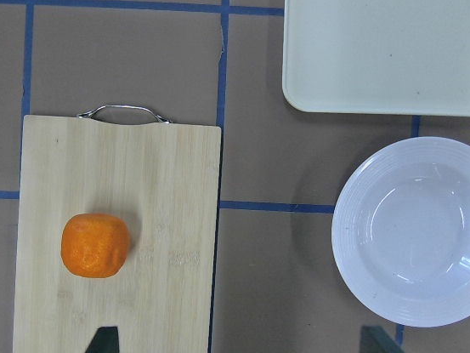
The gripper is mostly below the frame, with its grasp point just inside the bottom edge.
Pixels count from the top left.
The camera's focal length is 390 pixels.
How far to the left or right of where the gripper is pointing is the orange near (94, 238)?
13.0 centimetres left.
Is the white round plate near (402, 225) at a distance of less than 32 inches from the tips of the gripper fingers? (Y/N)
Y.
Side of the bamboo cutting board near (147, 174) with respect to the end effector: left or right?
The answer is left.
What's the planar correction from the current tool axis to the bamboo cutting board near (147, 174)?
Move 8.4 centimetres left and 4.9 centimetres up.
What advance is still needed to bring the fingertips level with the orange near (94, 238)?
About 25.8 centimetres.
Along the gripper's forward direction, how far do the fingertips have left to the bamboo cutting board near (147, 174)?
About 33.3 centimetres along the axis.
